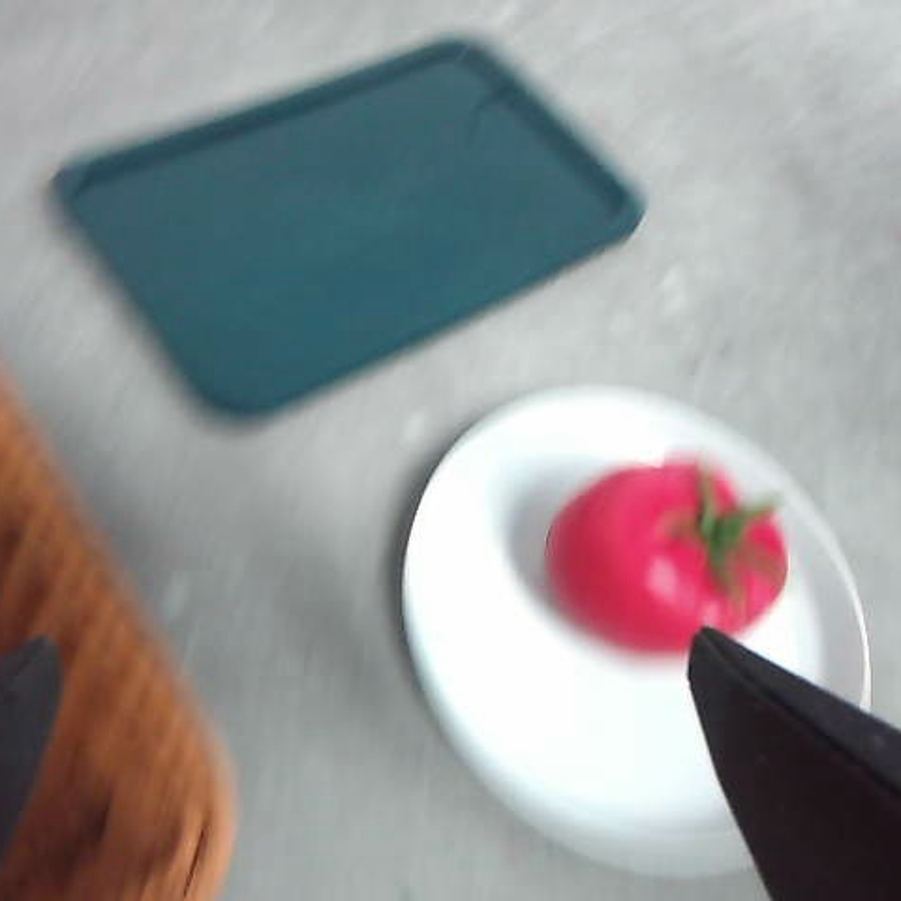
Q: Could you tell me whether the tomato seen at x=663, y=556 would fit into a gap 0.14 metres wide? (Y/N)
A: Y
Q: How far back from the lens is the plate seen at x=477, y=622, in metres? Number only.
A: 0.331
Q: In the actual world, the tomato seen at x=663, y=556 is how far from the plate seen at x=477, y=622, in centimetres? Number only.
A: 7.9
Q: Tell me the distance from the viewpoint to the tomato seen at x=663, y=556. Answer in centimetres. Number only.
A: 28.5
